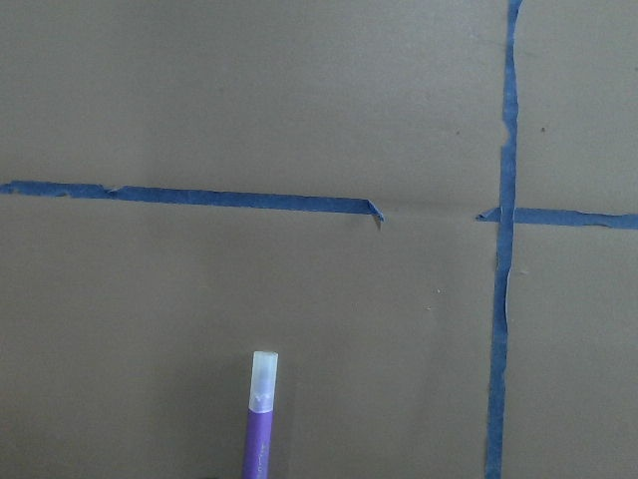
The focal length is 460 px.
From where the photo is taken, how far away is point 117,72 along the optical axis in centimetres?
32.1

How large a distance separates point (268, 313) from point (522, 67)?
23.6 centimetres

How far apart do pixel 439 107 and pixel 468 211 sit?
0.237ft

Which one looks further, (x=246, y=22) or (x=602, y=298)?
(x=246, y=22)

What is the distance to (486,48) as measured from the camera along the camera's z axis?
309 mm

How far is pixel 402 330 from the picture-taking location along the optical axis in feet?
0.991

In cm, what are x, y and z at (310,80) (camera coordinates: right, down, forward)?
(-0.7, -10.7, 31.4)

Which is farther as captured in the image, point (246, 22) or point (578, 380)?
point (246, 22)

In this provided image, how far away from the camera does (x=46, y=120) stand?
12.68 inches

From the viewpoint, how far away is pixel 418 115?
1.014ft

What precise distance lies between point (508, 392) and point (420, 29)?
24.7 cm

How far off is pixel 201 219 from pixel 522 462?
262mm

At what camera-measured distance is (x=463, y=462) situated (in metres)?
0.295

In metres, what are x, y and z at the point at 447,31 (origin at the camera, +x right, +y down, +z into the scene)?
(0.086, -0.139, 0.311)

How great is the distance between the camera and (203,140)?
12.43 inches

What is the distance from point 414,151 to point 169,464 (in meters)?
0.264

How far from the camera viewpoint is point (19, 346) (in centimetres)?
31.4

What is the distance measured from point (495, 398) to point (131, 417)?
24.0cm

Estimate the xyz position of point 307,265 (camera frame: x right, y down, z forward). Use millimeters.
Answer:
(-8, 19, 307)

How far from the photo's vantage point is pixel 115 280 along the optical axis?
0.313m
